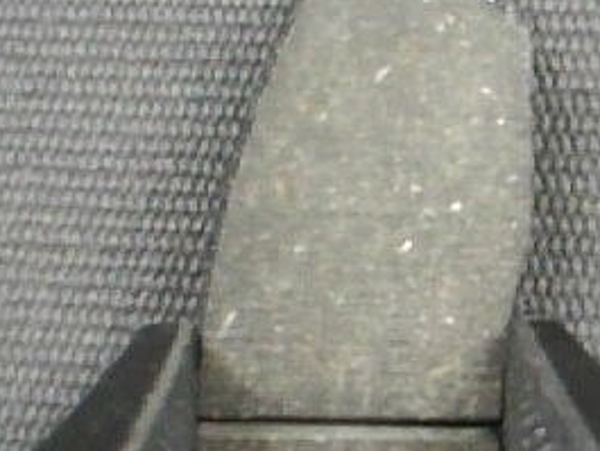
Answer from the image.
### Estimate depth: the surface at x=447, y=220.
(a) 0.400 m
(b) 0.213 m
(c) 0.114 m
c

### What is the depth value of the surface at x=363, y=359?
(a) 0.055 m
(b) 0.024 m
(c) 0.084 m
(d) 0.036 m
c

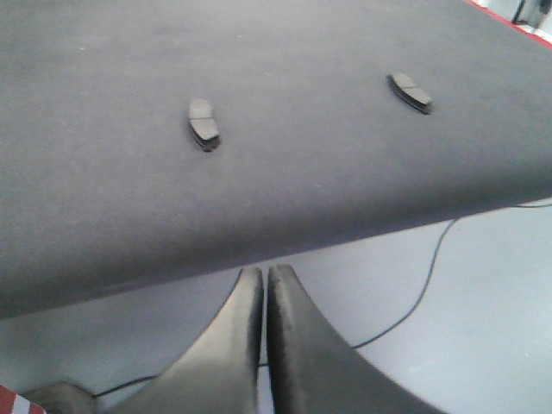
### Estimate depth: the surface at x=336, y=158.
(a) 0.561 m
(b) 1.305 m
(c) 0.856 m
a

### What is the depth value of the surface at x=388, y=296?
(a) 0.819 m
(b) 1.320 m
b

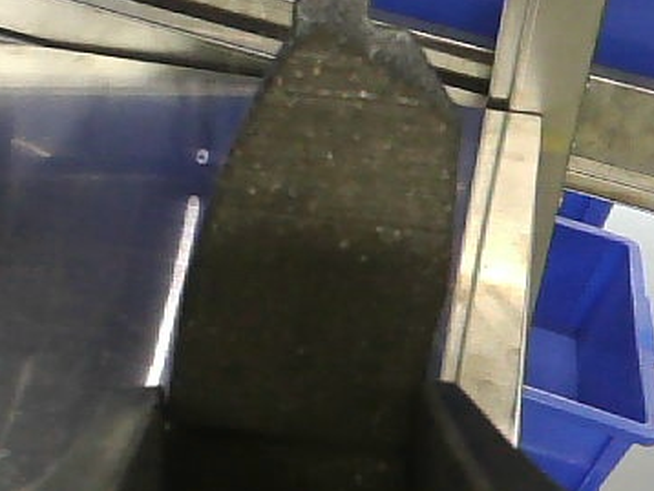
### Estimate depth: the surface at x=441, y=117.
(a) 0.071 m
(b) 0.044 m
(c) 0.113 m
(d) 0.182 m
c

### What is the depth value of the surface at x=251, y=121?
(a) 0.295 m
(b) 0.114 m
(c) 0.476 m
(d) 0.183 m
b

